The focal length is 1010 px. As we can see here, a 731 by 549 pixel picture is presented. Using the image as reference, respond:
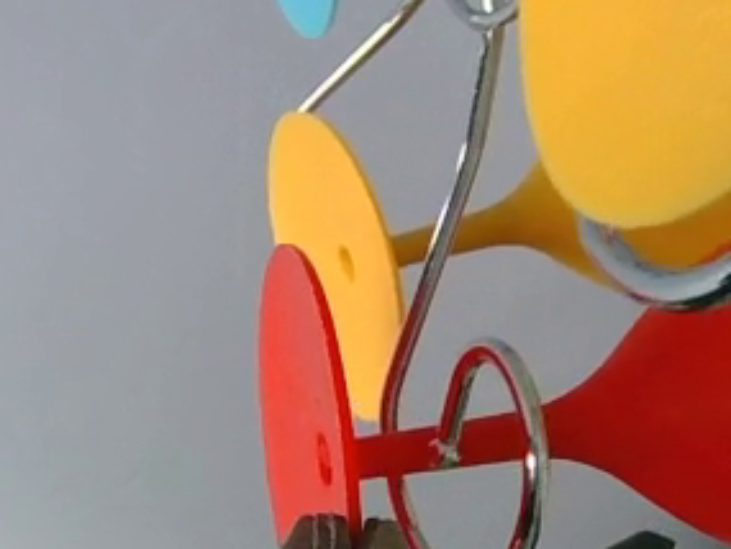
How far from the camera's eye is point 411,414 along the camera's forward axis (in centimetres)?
64.3

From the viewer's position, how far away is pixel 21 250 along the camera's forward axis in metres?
0.59

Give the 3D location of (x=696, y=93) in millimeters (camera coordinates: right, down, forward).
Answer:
(28, -15, 86)

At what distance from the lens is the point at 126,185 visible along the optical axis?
23.71 inches

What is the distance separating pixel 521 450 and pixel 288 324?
0.05m

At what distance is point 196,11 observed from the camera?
0.61 metres

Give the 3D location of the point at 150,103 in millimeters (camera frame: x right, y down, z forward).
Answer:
(-125, -97, 605)

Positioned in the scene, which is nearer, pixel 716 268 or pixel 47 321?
pixel 716 268

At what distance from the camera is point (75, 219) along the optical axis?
595 mm

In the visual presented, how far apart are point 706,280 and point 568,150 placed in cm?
2.3

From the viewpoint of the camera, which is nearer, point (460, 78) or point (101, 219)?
point (101, 219)

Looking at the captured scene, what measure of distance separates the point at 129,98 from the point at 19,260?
4.44 inches

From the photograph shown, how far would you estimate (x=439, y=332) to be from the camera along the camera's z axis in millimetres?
647

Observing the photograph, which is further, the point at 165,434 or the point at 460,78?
the point at 460,78

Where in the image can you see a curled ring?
(470, 473)

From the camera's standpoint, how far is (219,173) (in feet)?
2.02

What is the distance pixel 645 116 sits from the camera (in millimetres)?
93

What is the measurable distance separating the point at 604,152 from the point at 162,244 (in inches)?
20.78
